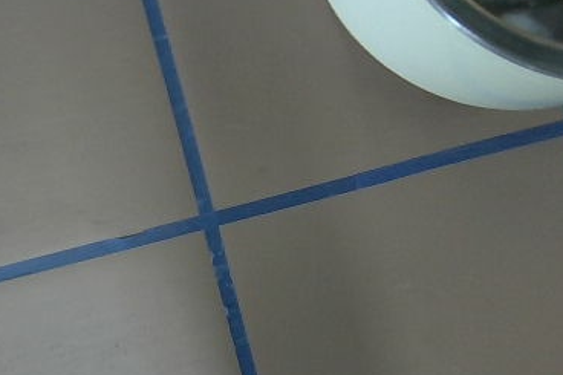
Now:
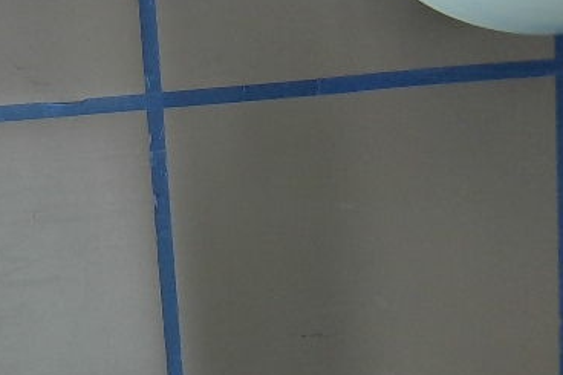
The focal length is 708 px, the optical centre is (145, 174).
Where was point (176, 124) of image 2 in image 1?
[233, 238]
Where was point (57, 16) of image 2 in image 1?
[107, 159]
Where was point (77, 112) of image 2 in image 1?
[139, 243]
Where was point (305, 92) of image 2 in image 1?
[346, 189]
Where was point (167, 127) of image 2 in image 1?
[225, 242]
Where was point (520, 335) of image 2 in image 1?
out of view
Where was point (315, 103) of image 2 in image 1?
[357, 197]
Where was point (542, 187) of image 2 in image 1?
out of view
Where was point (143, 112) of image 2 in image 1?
[200, 232]
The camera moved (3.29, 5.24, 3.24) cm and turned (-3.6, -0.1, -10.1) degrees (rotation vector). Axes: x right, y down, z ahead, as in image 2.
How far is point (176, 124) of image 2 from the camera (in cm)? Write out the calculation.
Same point in image 1: (233, 238)
Lens distortion: small
Corrected for the turn = (233, 238) rotated by (3.6, 0.1, 10.1) degrees = (225, 208)
Parallax in y = 208 - 124 = 84 px
Pixels from centre = 208 - 174 = 34 px
Depth = (focal length * move down - pixels from centre * move ahead) / parallax = (708 * 5.24 - 34 * 3.24) / 84 = (3709.92 - 110.16) / 84 = 3599.76 / 84 = 42.9 cm
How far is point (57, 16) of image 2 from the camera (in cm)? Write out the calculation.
Same point in image 1: (107, 159)
Lens distortion: small
Corrected for the turn = (107, 159) rotated by (3.6, 0.1, 10.1) degrees = (115, 108)
Parallax in y = 108 - 16 = 92 px
Pixels from centre = 108 - 174 = -66 px
Depth = (focal length * move down - pixels from centre * move ahead) / parallax = (708 * 5.24 - (-66) * 3.24) / 92 = (3709.92 - (-213.84)) / 92 = 3923.76 / 92 = 42.6 cm
